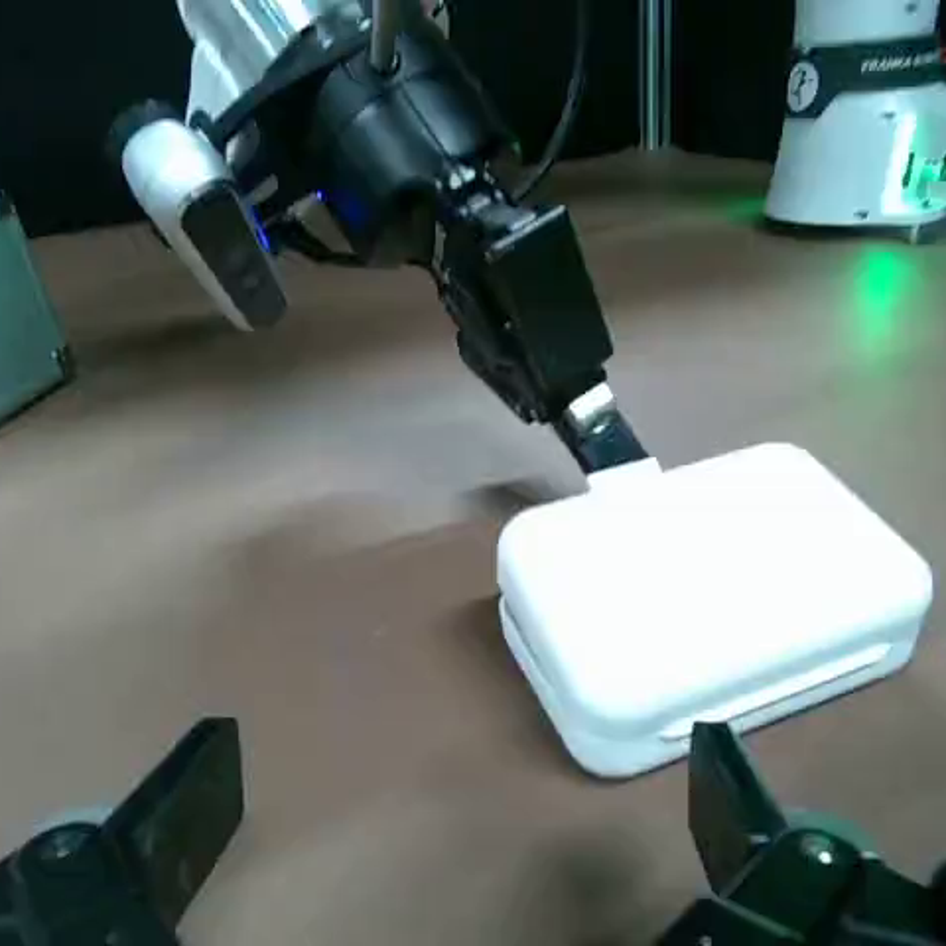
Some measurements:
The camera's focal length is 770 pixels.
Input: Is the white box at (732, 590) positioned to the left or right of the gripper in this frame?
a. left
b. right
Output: b. right
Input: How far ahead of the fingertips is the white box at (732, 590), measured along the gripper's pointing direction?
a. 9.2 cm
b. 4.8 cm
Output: b. 4.8 cm
